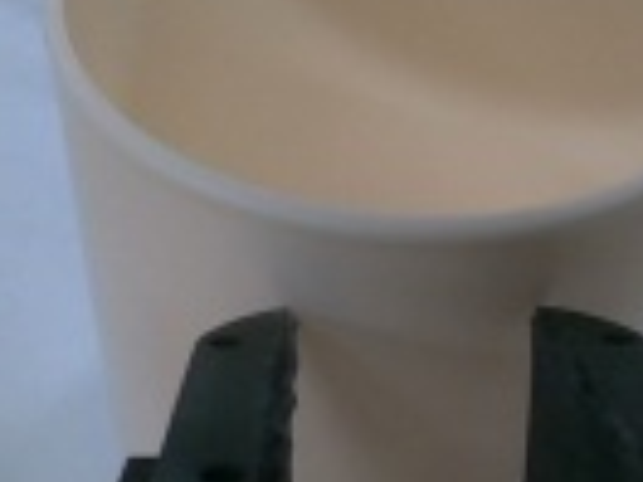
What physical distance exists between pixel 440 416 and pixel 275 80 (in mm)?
88

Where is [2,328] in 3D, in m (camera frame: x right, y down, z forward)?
(-0.062, 0.017, 0.205)

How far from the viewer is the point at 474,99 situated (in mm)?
184

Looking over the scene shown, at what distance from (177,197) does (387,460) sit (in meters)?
0.042

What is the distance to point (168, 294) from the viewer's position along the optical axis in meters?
0.107

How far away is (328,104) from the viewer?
7.36 inches

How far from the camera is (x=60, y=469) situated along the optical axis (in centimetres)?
18.2

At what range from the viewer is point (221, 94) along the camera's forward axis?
0.177 m

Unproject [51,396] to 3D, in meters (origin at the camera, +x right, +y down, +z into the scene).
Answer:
(-0.050, 0.029, 0.194)

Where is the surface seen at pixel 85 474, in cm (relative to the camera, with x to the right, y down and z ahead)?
(-4.1, 4.1, 18.2)

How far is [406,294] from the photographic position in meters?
0.093

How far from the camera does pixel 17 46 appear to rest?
26.7cm

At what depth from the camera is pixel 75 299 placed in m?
0.210

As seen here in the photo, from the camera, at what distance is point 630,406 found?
7.9 cm
